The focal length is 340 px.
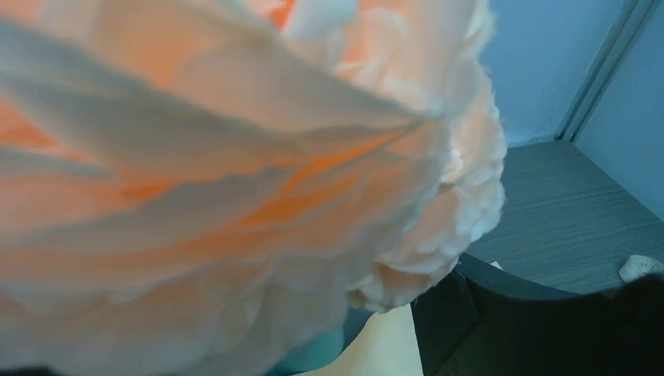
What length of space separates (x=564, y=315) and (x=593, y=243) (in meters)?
0.580

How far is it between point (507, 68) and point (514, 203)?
230 millimetres

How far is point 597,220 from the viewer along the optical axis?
1.735 feet

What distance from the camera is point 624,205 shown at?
21.65 inches

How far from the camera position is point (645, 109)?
1.803 ft

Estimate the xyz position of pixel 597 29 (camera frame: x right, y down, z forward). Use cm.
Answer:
(44.0, -26.7, 55.5)

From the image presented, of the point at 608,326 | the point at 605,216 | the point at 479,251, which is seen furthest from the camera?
the point at 605,216

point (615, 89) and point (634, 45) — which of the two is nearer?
point (634, 45)

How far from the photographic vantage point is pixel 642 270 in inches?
17.67

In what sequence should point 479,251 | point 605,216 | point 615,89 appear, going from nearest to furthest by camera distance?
1. point 479,251
2. point 605,216
3. point 615,89

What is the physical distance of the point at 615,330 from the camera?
42mm

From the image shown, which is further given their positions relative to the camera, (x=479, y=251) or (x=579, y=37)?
(x=579, y=37)

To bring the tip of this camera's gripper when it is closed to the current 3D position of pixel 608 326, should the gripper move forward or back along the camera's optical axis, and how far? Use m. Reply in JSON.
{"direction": "back", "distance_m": 0.106}

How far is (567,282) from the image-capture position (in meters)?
0.455

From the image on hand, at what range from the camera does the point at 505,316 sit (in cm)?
6.1

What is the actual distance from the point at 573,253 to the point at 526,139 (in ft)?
0.922

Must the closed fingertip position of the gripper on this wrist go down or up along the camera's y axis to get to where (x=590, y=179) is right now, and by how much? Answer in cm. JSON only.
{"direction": "up", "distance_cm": 3.6}

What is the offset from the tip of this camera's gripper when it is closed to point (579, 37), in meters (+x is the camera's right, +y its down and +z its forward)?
(0.415, -0.273, 0.409)

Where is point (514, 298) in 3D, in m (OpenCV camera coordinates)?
(0.036, 0.021, 0.065)

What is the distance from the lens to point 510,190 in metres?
0.582

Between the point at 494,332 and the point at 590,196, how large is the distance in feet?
2.109

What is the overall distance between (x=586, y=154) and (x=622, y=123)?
3.65 inches

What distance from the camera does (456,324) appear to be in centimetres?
8.5

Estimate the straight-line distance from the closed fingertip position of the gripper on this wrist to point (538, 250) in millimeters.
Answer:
465

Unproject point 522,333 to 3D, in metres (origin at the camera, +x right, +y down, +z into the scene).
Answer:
(0.032, 0.024, 0.057)

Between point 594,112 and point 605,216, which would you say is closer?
point 605,216

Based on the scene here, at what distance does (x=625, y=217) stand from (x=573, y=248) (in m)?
0.126
